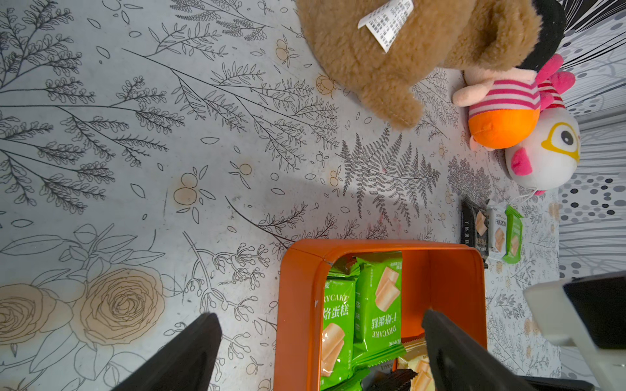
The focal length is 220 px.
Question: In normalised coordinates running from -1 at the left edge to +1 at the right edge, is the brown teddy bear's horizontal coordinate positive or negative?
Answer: positive

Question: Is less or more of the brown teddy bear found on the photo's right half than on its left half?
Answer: more

